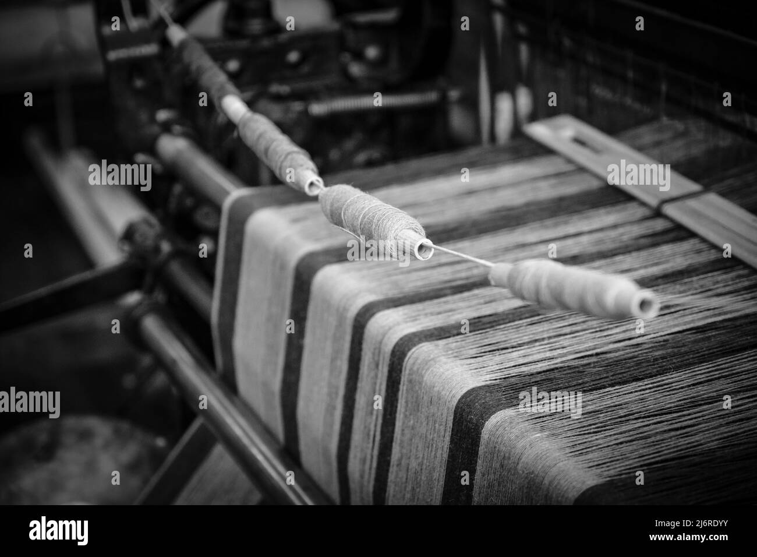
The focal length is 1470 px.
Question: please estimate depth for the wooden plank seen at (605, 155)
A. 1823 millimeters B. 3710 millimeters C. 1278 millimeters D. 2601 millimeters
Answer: C

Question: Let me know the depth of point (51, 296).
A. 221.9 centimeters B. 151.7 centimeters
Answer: B

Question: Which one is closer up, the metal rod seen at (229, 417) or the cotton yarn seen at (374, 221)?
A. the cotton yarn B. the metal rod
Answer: A

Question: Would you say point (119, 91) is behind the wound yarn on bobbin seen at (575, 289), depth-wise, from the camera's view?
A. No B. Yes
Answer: B

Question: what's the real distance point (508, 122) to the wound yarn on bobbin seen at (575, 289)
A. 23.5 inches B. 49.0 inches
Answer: A

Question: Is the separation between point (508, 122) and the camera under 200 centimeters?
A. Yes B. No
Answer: A

